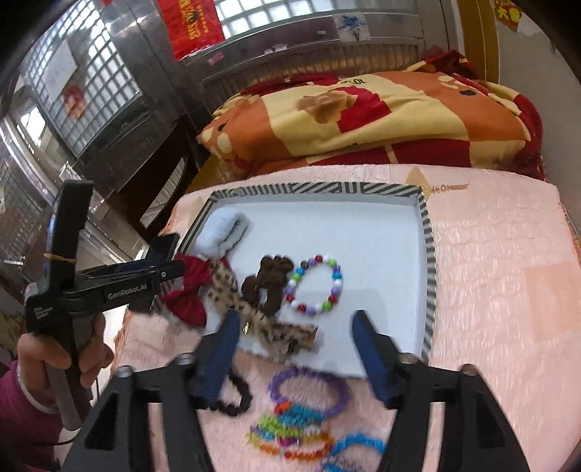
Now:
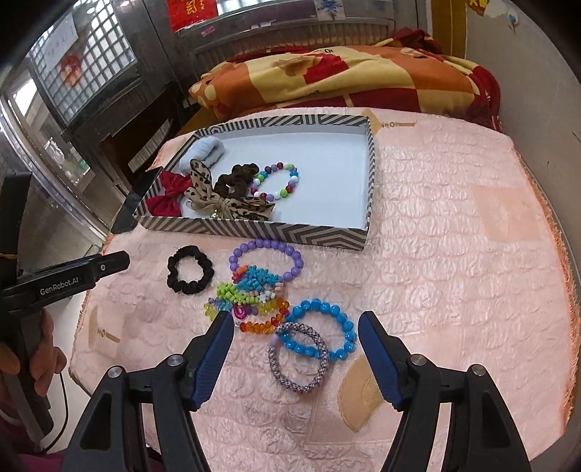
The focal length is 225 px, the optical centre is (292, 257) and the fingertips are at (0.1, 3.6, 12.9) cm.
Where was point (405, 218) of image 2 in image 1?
[458, 333]
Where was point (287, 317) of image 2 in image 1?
[332, 452]
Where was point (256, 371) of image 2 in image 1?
out of view
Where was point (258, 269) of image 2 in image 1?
[301, 407]
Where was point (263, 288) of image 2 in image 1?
[307, 424]
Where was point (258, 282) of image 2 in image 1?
[302, 419]
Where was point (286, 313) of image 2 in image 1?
[331, 448]
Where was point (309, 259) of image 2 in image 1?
[356, 393]
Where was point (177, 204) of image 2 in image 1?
[199, 299]
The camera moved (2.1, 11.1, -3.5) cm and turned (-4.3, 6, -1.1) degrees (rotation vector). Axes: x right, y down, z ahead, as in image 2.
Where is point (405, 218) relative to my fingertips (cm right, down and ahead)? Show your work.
Same point in image 1: (458, 333)
Lens distortion: too large to triangulate
Depth ≈ 22.8 cm
Right of the camera ≈ 12.6 cm
Down from the camera ≈ -4.4 cm
Offset = (right, down, depth) - fingertips = (12.6, -4.4, 22.8) - (0.1, 3.6, 12.9) = (12.5, -8.0, 9.9) cm
If I closed now, would that point be between the fingertips? no
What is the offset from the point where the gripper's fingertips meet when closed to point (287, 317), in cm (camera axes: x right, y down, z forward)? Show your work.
Same point in image 1: (332, 452)
Lens distortion: too large to triangulate
Depth ≈ 19.4 cm
Right of the camera = (x - centre x) * depth / focal length = (287 - 292) * 19.4 / 225 = -0.4 cm
Down from the camera = (y - centre y) * depth / focal length = (317 - 257) * 19.4 / 225 = 5.2 cm
Offset = (right, down, depth) - fingertips = (-0.4, 5.2, 19.4) - (0.1, 3.6, 12.9) = (-0.5, 1.6, 6.5) cm
If I closed now, would that point be between the fingertips? no
